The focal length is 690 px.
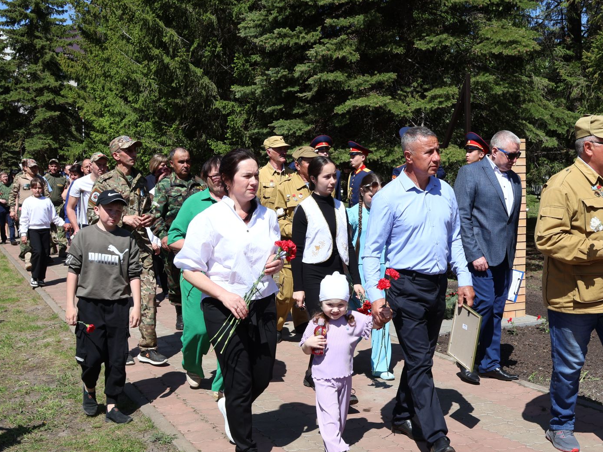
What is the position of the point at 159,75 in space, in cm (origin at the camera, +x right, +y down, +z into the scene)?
(-344, -369, 1722)

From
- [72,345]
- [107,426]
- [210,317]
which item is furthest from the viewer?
[72,345]

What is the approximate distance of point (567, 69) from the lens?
19641mm

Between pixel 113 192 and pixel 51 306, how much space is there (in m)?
6.09

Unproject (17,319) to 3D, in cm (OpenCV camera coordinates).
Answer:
(-417, 139, 1041)

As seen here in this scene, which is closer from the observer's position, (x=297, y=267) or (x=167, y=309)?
(x=297, y=267)

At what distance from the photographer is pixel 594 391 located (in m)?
6.18

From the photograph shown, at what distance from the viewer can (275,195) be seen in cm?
795

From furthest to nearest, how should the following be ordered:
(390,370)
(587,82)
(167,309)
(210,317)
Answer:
(587,82), (167,309), (390,370), (210,317)

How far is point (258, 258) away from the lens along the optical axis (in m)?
4.56

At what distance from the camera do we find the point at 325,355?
15.3 feet

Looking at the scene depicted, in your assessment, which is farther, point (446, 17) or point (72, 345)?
point (446, 17)

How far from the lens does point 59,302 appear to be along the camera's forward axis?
11.6m

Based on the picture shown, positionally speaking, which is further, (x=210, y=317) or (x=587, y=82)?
(x=587, y=82)

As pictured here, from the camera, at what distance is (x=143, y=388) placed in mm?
6765

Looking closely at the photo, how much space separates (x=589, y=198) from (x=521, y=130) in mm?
10325

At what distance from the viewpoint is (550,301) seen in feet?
15.8

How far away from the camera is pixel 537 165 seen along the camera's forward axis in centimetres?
2036

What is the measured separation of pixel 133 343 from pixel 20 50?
3905cm

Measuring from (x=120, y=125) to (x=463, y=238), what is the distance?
1667 centimetres

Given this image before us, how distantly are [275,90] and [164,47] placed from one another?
473 centimetres

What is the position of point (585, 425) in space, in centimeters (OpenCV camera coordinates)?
(227, 160, 532)

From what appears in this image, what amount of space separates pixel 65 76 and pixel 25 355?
117 ft
